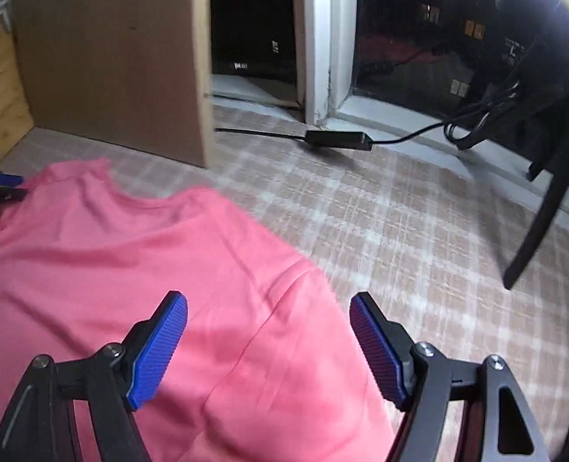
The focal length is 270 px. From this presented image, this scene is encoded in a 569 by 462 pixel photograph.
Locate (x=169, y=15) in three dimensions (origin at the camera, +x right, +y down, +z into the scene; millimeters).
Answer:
(-97, -189, 165)

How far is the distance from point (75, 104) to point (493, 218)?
57.7 cm

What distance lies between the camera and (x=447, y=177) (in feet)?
0.834

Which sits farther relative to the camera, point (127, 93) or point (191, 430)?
point (127, 93)

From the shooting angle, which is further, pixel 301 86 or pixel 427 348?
pixel 301 86

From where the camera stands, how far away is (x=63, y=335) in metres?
0.163

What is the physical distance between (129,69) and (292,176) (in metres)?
0.215

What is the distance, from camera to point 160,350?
84 mm

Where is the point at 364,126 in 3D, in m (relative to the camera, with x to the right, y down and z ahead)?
(0.097, -0.124, 0.299)

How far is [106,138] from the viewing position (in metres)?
0.309

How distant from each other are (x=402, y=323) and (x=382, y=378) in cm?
11.5

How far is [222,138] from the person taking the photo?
296 millimetres

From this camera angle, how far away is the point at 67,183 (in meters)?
0.267

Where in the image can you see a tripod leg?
(532, 237)

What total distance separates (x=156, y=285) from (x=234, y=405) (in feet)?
0.353

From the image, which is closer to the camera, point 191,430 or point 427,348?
point 427,348

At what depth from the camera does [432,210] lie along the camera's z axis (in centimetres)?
23.0

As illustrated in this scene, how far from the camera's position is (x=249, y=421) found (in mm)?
133
